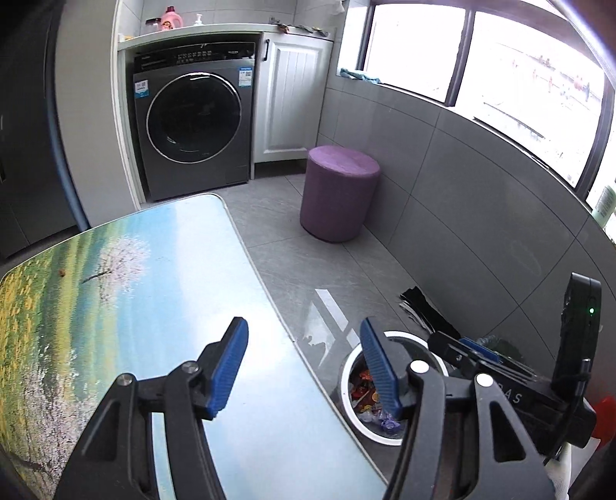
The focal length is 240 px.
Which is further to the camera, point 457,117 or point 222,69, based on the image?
point 222,69

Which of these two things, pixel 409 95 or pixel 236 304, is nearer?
pixel 236 304

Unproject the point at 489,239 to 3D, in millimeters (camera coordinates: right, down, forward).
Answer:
(596, -64, 588)

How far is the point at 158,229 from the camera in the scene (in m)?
0.31

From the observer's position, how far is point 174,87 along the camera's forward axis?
73.9 centimetres

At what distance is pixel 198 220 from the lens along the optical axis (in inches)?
13.31

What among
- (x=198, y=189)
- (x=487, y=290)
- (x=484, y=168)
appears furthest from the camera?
(x=198, y=189)

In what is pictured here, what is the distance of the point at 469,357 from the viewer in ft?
0.43

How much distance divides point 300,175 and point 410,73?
3.075 feet

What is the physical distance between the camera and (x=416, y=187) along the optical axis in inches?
32.16

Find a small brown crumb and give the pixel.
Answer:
[62,274]

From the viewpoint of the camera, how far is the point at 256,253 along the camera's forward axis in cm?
94.7

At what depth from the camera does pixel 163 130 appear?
86.4 centimetres

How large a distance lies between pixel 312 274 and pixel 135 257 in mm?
697

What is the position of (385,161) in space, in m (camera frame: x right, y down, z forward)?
(0.350, -0.423, 0.921)

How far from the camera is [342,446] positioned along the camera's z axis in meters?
0.16

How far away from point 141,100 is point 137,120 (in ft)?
0.33

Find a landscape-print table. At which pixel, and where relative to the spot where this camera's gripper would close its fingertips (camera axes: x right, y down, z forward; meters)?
(116,308), offset (-0.229, 0.025, 0.085)

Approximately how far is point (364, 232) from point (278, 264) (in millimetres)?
477
